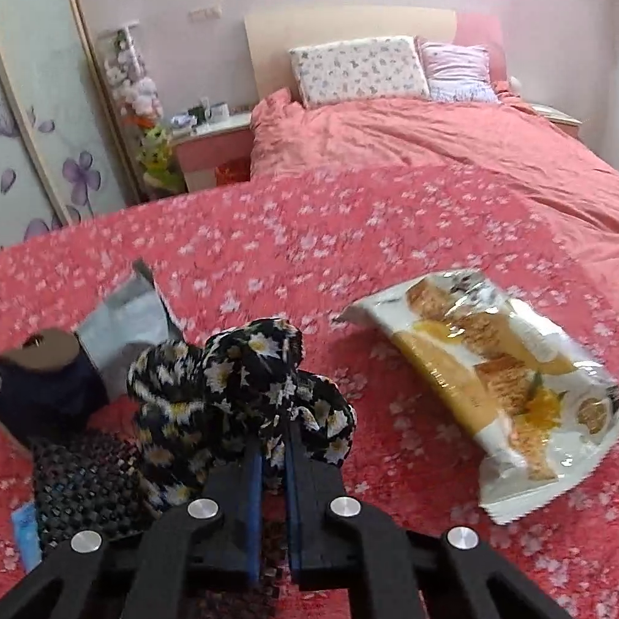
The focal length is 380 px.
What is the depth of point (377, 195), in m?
0.300
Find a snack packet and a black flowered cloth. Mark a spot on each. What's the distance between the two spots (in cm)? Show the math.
Snack packet: pixel (545, 411), depth ≈ 13.0 cm
Black flowered cloth: pixel (229, 391), depth ≈ 10.7 cm
Gap across the image ≈ 12.9 cm
Depth gap = 13.0 - 10.7 = 2.3 cm
Total distance = √(gap across the image² + depth gap²) = √(12.9² + 2.3²) = 13.1 cm
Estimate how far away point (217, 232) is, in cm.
29.4
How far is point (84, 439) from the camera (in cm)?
14.6
